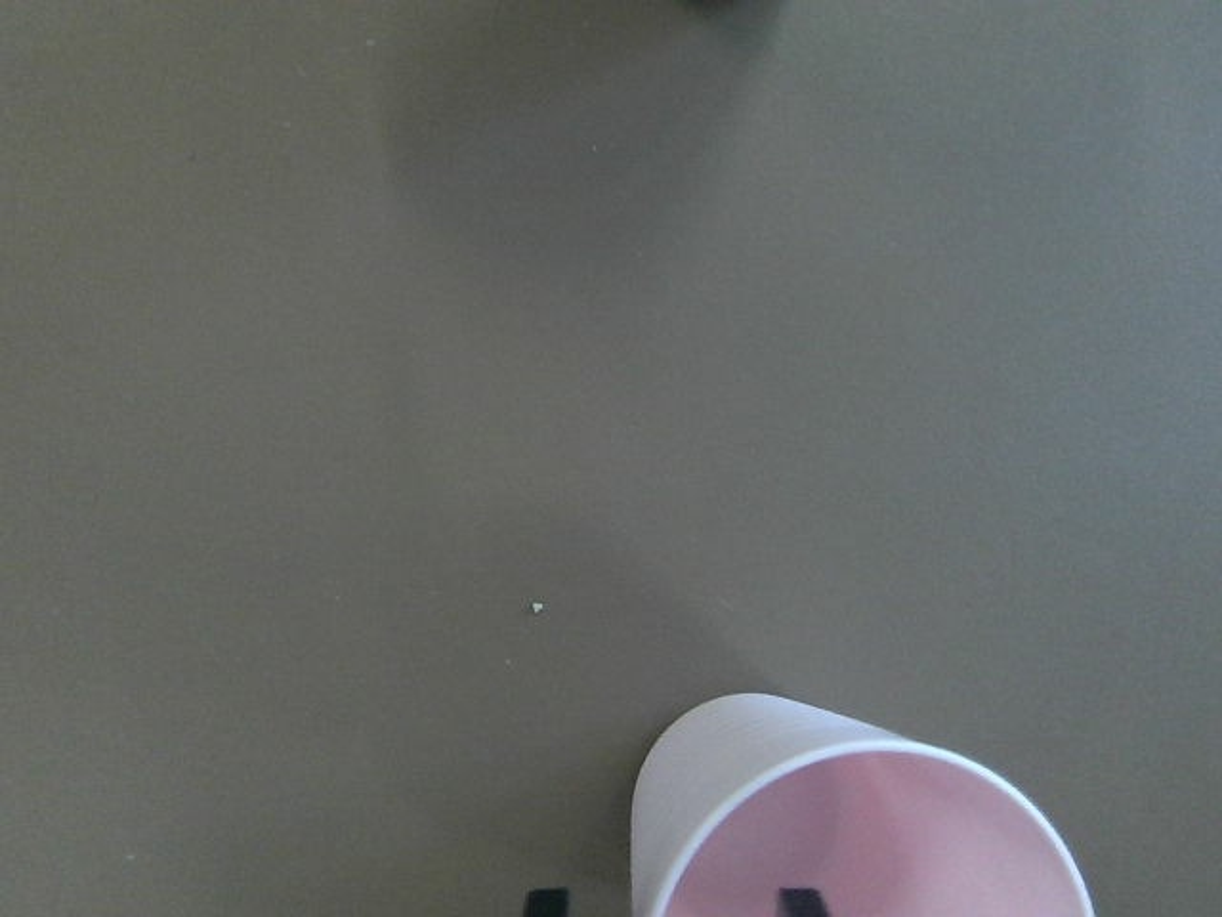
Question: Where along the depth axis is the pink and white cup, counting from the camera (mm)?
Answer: 218 mm

